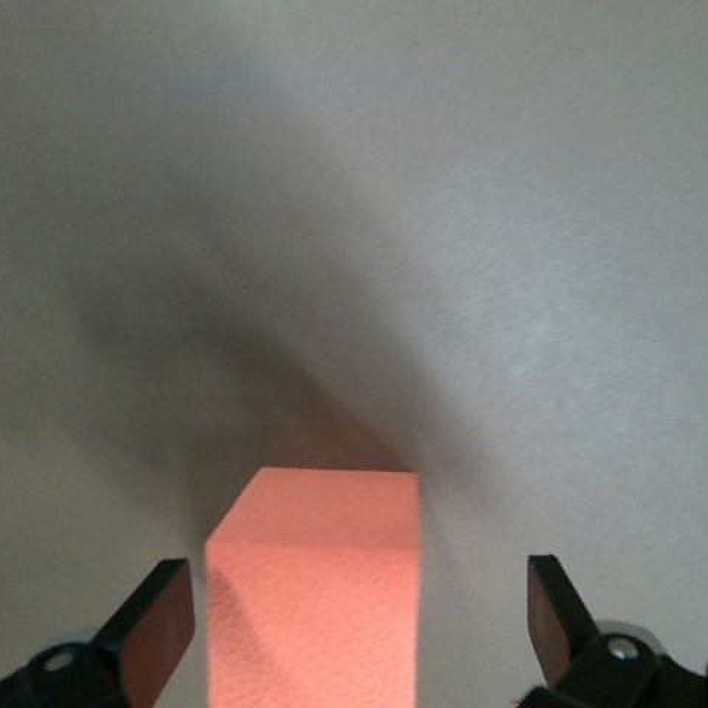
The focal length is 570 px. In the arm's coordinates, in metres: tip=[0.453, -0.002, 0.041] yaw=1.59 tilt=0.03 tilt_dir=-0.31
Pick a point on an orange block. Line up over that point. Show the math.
Orange block: at (311, 559)
Going straight down, the gripper lands at: (361, 564)
Error right in the image ≈ -0.012 m
Error up in the image ≈ 0.006 m
Image right, in the arm's axes = (cos(yaw), sin(yaw)) = (cos(1.59), sin(1.59)) = (-0.019, 1.000)
Image up, in the arm's axes = (-sin(yaw), cos(yaw)) = (-1.000, -0.019)
Move = error right × image right + error up × image up = -0.012 × (-0.019, 1.000) + 0.006 × (-1.000, -0.019) = (-0.006, -0.012) m
New position = tip + move = (0.453, -0.002) + (-0.006, -0.012) = (0.447, -0.014) m
Length of the move = √((-0.006)² + (-0.012)²) = 0.013 m
Lined up before the move (within 0.02 m)? 0.013 < 0.02, so yes
